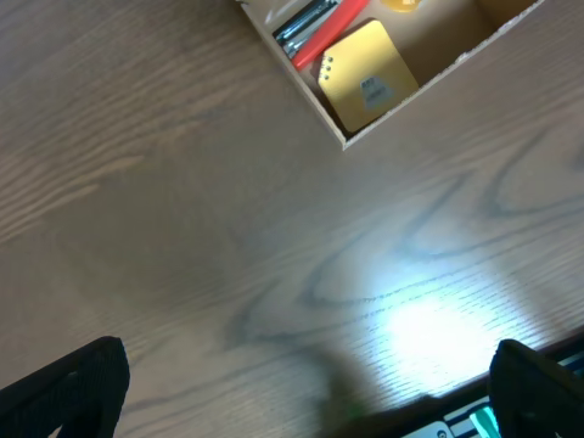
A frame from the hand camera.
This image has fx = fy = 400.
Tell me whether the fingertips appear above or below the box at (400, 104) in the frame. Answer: In the frame, the fingertips are below the box at (400, 104).
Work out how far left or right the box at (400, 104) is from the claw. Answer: Close to 8.7 cm to the right.
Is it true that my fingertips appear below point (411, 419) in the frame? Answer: No.
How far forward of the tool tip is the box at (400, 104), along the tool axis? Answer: 29.5 cm along the approach axis.
